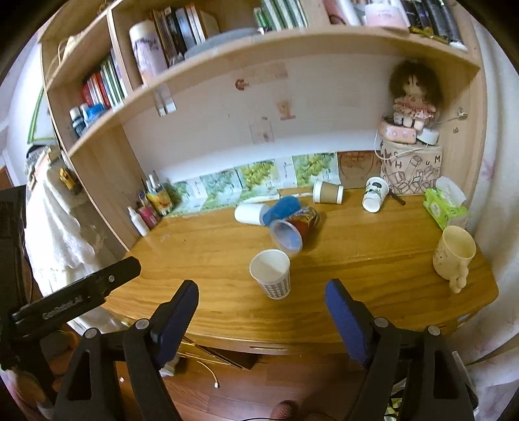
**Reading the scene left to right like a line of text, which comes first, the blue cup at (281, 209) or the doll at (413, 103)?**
The blue cup

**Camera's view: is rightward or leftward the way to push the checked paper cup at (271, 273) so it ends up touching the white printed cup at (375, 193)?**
Rightward

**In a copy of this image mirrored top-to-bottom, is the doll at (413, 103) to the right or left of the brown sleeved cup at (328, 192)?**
Right

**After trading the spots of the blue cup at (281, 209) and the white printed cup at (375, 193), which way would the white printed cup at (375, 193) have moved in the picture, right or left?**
Left

